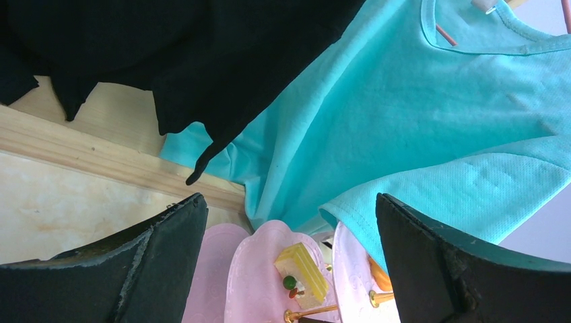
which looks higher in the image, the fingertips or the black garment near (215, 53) The black garment near (215, 53) is higher in the image.
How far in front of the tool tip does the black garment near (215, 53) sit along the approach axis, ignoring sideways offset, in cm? Looks like 16.0 cm.
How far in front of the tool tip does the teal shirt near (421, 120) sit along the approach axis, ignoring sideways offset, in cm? Looks like 13.4 cm.
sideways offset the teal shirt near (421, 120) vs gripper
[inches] 5.1 in right or so.
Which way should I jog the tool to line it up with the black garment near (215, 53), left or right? Left for the black garment near (215, 53).
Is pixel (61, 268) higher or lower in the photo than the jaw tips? Pixel (61, 268) is lower in the photo.
